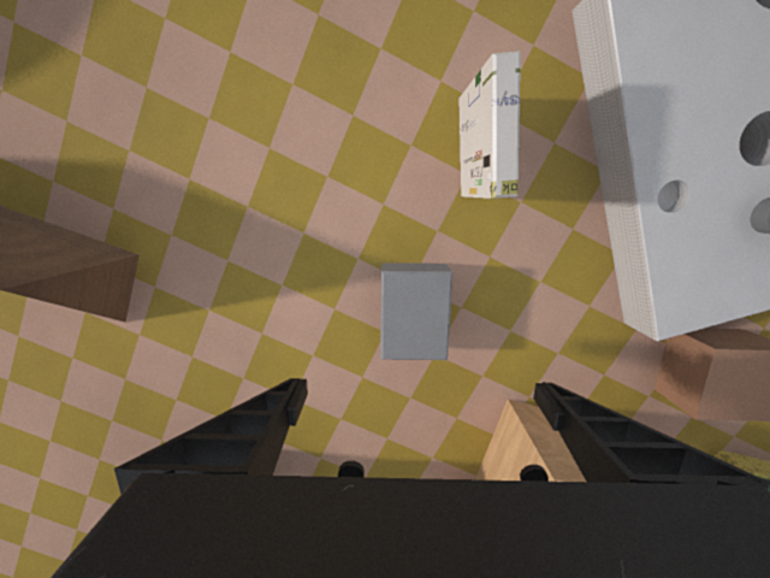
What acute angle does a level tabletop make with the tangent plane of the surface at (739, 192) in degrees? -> 0°
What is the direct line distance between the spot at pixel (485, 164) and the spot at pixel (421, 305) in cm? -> 6.0 centimeters
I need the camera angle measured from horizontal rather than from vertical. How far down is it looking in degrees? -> 75°
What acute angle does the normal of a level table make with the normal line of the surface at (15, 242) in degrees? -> 90°
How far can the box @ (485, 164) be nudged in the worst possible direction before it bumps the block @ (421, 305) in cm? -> 3.0 centimeters
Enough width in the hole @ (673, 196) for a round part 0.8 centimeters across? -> yes
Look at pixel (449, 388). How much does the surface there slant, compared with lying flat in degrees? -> 0°
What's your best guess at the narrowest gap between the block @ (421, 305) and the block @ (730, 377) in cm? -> 10.7 centimeters
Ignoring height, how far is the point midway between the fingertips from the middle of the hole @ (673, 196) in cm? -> 11.3 centimeters
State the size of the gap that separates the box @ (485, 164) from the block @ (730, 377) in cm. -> 11.2 centimeters
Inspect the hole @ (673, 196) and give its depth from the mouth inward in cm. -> 0.6 centimeters
